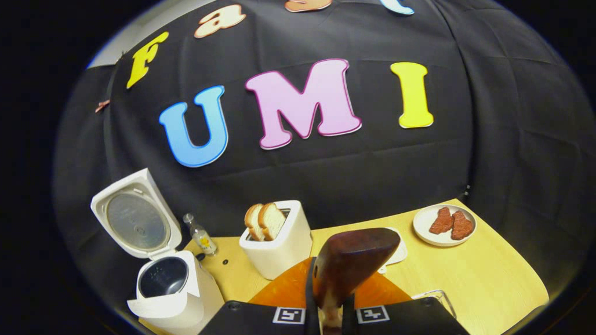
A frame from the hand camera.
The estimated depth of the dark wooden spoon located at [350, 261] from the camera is 0.057 m.
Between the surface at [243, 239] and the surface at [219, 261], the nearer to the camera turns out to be the surface at [243, 239].
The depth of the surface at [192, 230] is 0.536 m.
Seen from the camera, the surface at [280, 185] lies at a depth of 0.676 m.
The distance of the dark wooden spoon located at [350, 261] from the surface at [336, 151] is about 0.591 m.
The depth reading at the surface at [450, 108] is 0.534 m.
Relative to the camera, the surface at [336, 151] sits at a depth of 0.628 m.
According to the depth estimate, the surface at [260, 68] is 0.555 m from the camera.
